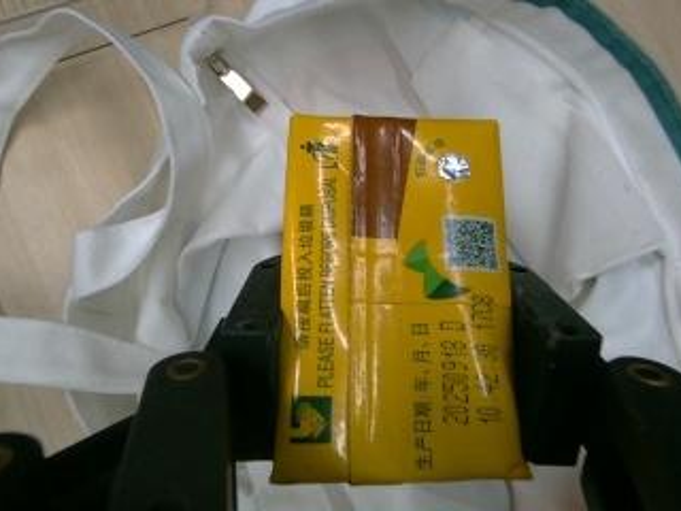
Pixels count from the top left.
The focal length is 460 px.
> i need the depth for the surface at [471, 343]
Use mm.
76 millimeters.
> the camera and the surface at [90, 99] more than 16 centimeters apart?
Yes.
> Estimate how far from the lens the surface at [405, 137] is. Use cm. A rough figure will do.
8 centimeters.
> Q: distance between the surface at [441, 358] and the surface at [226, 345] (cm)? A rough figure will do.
3 centimeters.
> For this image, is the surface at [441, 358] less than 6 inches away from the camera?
Yes.
